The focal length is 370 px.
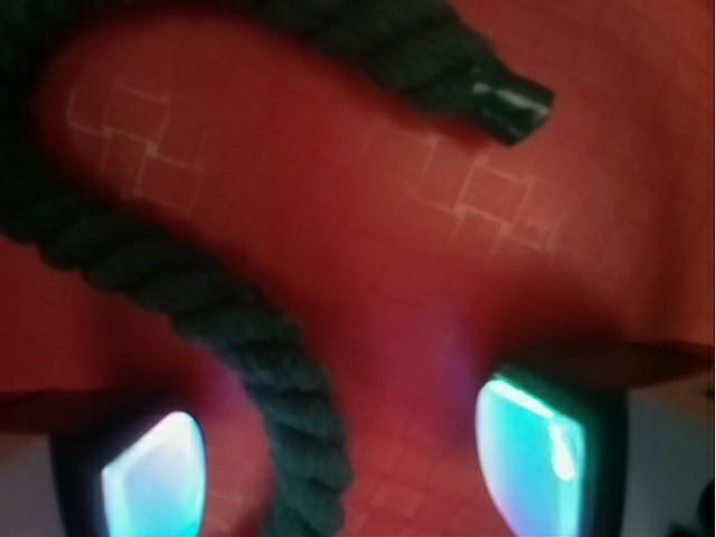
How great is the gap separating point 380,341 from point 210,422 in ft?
0.140

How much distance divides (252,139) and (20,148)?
0.155 ft

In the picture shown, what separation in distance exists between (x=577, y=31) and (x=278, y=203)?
0.070m

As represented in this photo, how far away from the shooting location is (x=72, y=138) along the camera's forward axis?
72mm

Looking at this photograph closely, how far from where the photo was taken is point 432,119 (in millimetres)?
71

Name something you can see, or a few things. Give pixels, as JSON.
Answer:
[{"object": "rope", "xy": [225, 319]}]

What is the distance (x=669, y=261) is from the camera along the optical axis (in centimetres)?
7.6

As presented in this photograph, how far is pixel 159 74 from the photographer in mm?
70

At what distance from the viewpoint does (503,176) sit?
0.241 feet

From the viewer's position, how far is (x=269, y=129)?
72mm

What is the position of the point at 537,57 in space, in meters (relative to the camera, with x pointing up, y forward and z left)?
(0.043, 0.069, -0.039)

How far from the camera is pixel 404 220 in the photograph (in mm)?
75

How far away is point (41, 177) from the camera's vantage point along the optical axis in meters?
0.069

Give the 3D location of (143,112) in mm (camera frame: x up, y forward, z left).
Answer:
(32, 72, 39)

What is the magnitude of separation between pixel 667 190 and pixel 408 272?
5.9 centimetres
